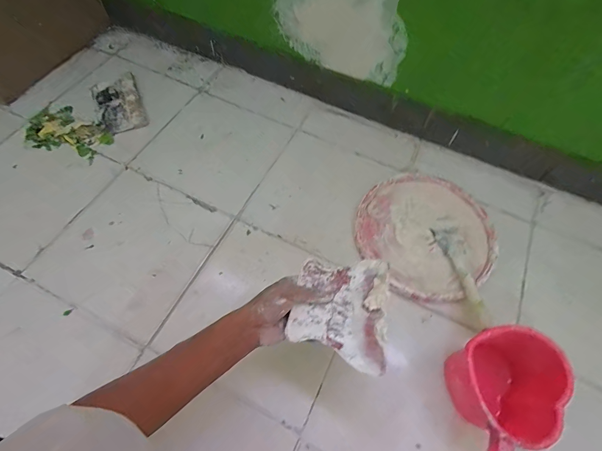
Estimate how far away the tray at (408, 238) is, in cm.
69.0
